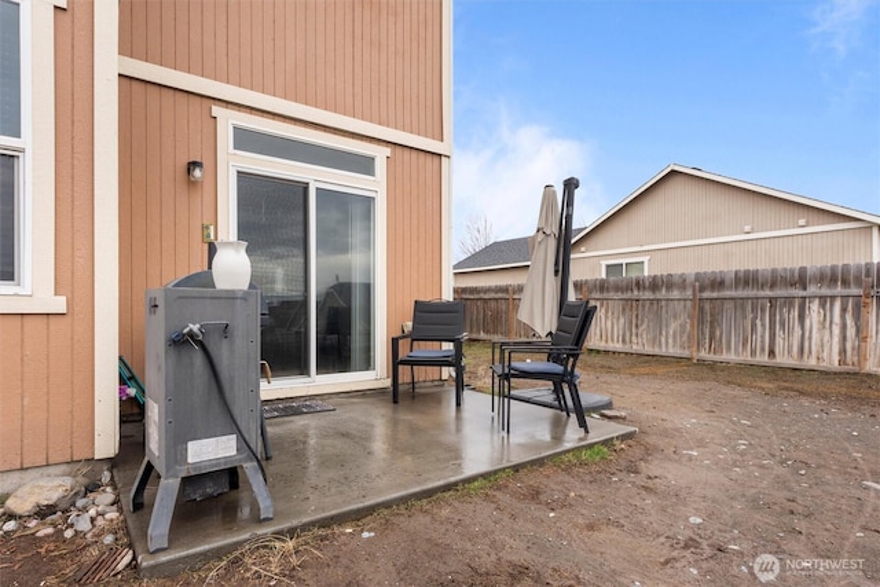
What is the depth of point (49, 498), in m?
2.232
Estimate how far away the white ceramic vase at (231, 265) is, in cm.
212.5
